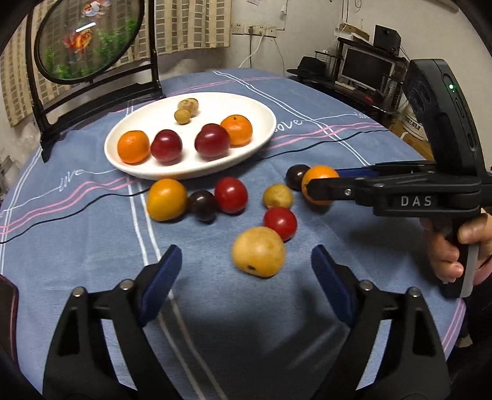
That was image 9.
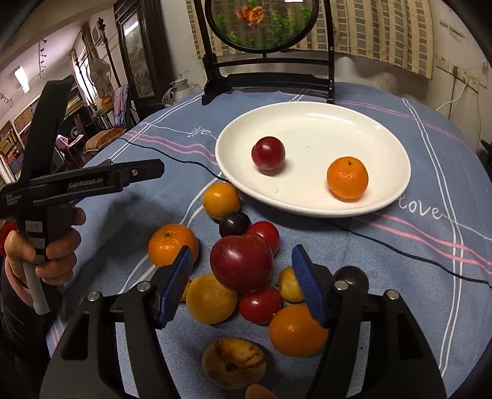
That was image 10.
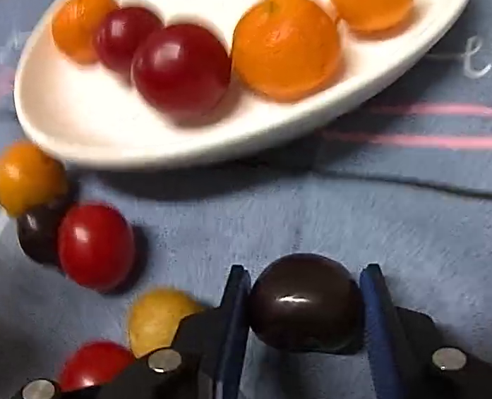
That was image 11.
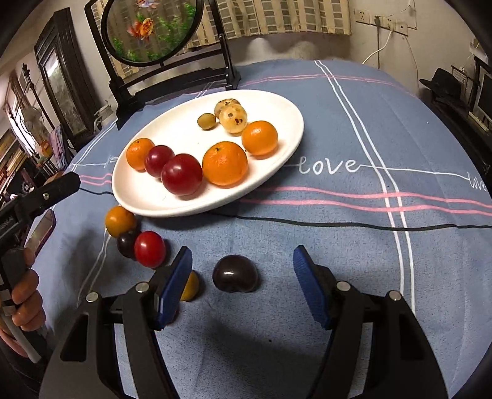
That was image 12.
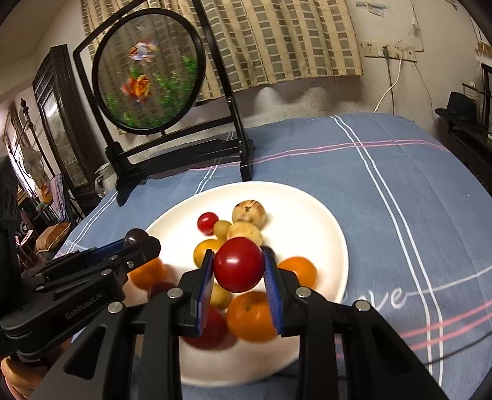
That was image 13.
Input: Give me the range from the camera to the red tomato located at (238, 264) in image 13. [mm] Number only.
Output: 99
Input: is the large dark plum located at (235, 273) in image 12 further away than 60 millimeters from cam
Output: Yes
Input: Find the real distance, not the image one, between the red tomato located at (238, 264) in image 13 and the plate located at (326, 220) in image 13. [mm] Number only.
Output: 129
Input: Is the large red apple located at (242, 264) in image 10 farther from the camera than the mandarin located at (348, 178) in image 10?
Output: No
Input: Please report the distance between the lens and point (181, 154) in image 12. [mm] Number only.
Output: 171
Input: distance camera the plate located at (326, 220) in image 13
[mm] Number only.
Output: 194
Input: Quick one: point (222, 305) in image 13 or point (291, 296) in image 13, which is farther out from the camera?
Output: point (222, 305) in image 13
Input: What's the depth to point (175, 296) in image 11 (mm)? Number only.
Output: 128
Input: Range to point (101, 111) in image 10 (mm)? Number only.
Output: 1852
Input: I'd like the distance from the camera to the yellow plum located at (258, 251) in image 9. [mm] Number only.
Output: 121
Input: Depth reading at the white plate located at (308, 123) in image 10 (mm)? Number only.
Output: 285
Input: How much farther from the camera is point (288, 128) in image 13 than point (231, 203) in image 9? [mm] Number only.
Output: 309
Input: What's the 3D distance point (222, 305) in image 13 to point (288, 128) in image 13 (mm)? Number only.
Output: 435
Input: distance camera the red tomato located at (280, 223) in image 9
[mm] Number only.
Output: 148
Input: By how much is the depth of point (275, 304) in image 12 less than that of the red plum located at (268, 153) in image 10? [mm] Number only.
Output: 80
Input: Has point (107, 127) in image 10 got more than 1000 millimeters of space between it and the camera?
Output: Yes
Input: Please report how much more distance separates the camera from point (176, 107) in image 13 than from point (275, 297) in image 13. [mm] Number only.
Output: 289
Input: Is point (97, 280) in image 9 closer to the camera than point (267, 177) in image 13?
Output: Yes
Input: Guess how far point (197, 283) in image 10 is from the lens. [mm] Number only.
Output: 121
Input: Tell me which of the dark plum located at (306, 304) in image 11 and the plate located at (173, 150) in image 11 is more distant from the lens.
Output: plate
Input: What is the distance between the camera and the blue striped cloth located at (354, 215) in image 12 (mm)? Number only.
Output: 140
